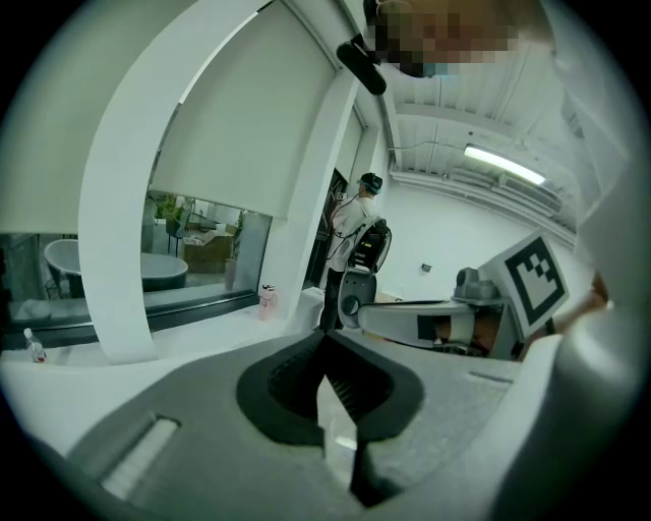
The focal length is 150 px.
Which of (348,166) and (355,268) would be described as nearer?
(355,268)

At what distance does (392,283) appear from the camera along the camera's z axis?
8.768 ft

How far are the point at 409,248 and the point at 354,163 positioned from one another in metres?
1.773

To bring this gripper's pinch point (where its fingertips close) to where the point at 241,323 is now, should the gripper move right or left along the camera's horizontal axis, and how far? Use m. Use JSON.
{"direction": "left", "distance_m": 0.529}

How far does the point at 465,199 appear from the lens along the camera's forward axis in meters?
2.001

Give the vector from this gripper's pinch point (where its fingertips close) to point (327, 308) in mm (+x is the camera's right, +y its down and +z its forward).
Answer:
(1, 359, 1161)

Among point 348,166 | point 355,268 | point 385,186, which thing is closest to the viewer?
point 355,268

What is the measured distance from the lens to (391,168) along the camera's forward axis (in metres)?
2.181

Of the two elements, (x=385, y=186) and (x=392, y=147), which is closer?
(x=392, y=147)

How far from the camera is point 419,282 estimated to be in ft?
8.206

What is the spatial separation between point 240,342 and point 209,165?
0.859 m

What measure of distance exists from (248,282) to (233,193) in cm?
73.0

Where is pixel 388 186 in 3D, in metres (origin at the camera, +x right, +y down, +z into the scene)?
(1.068, -1.270, 2.401)

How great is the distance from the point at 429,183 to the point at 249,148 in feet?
8.482

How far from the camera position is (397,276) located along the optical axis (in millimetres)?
2637

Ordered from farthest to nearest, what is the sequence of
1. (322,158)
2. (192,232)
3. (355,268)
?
1. (355,268)
2. (322,158)
3. (192,232)

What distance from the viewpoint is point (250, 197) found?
2.336ft

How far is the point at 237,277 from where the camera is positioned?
3.489 ft

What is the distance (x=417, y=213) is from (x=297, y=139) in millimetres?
2409

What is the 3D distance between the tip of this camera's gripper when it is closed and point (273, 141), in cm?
94.8

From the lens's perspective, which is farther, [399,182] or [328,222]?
[399,182]

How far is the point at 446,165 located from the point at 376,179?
1.856m

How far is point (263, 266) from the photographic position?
3.646 ft

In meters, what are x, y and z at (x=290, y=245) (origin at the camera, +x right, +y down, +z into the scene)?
(-0.232, -0.096, 0.989)

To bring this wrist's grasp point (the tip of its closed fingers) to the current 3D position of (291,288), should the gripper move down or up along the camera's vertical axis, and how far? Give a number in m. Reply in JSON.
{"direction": "down", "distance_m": 0.135}

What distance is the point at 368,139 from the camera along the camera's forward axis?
4.640 feet

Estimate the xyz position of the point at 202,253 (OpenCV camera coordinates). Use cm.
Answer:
(-75.2, -3.9, 79.6)
